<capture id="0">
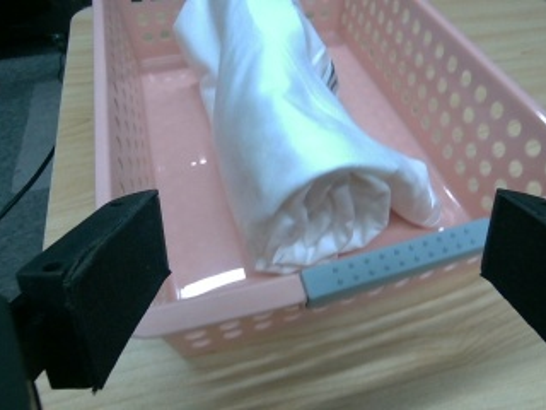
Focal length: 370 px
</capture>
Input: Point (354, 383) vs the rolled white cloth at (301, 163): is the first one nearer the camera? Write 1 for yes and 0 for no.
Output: 0
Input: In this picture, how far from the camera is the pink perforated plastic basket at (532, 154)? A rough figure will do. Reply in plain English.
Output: Its depth is about 18 cm.
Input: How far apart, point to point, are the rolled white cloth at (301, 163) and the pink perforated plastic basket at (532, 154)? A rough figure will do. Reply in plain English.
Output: Approximately 13 cm.
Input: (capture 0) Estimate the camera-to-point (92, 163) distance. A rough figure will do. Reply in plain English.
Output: Roughly 27 cm from the viewpoint.
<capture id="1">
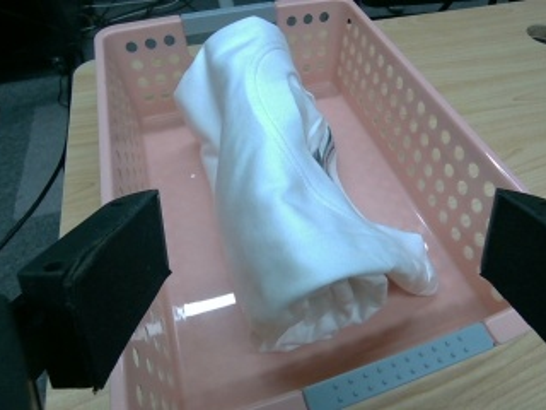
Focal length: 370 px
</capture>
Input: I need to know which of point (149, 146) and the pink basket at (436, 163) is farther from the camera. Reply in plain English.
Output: I'd go with point (149, 146).
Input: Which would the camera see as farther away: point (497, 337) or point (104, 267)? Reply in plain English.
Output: Looks like point (497, 337).
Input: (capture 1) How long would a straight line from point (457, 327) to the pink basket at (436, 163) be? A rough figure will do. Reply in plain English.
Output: 11 cm
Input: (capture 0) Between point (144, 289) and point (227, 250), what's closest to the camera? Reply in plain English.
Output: Point (144, 289) is nearer the lens.
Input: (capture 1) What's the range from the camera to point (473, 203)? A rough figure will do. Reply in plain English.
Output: Roughly 22 cm from the viewpoint.
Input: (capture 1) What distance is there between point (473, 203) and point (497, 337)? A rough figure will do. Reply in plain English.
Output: That's roughly 10 cm.
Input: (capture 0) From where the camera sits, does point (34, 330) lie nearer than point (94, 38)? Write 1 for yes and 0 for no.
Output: 1
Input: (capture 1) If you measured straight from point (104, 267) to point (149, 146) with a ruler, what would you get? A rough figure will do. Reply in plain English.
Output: 27 cm or so.
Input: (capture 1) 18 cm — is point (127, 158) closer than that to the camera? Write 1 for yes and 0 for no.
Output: 0
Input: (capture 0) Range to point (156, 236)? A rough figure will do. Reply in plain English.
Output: 9 cm from the camera.
